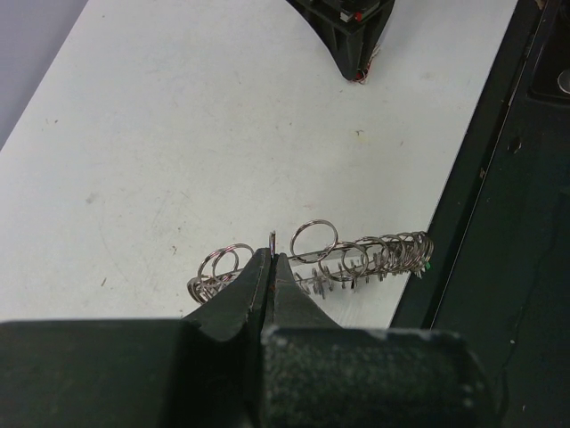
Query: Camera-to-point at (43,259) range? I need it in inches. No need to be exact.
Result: 20 inches
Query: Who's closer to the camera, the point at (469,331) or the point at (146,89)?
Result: the point at (469,331)
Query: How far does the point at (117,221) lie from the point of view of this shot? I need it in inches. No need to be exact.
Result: 19 inches
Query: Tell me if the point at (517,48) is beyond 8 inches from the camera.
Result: yes
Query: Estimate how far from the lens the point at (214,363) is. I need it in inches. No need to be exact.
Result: 2 inches
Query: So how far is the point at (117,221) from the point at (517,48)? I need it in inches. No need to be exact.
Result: 21 inches
